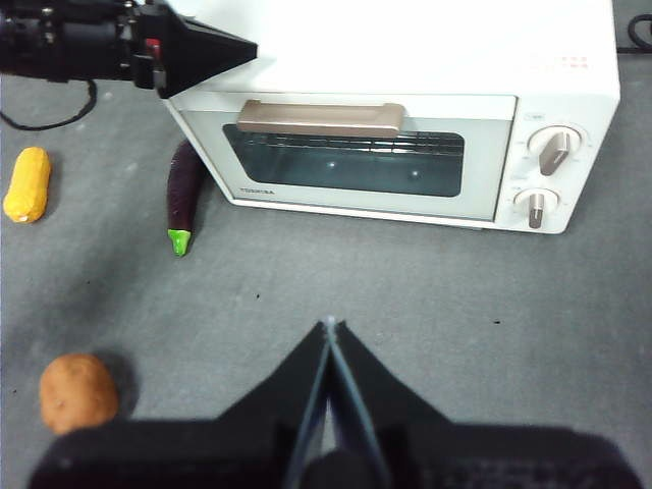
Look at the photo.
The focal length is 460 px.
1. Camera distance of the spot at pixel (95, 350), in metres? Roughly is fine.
~0.50 m
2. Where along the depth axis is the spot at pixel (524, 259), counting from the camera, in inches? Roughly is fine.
~19 in
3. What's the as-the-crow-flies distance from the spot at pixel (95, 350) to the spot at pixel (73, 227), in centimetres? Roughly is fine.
~18 cm
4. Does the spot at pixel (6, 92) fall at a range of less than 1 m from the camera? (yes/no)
yes
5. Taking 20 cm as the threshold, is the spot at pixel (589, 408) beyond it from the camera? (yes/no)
yes
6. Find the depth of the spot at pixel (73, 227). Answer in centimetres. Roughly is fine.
~59 cm
